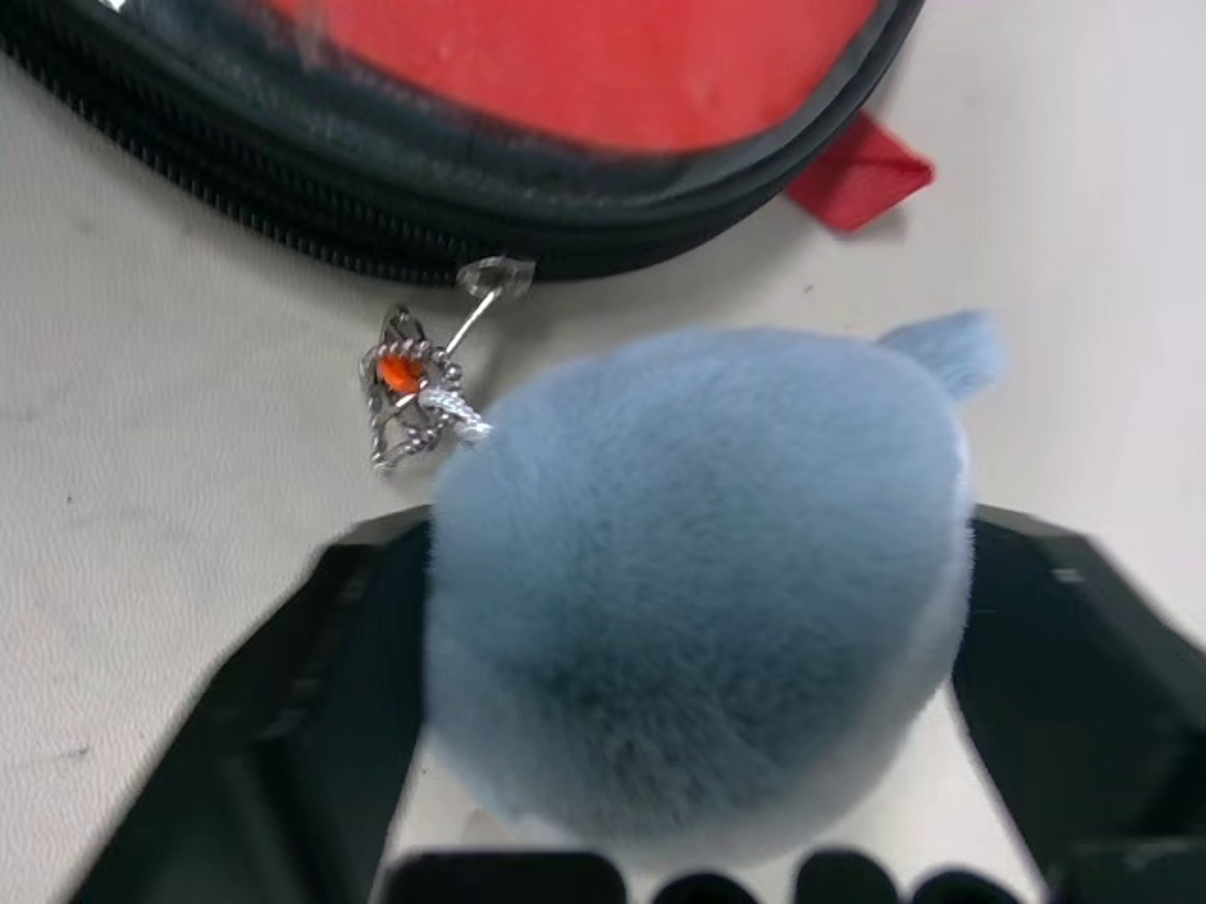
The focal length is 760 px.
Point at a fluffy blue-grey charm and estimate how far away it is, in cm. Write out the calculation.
Location: (701, 560)
Edge pixels: (431, 603), (967, 581)
Size in the image = sqrt((967 - 431)^2 + (603 - 581)^2) = 536 px
Physical size ≈ 6.0 cm
Depth = focal length * physical size / size in the image = 760 * 6.0 / 536 = 8.5 cm
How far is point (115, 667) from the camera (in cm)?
11.8
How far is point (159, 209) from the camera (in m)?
0.12
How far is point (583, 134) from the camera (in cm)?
12.1
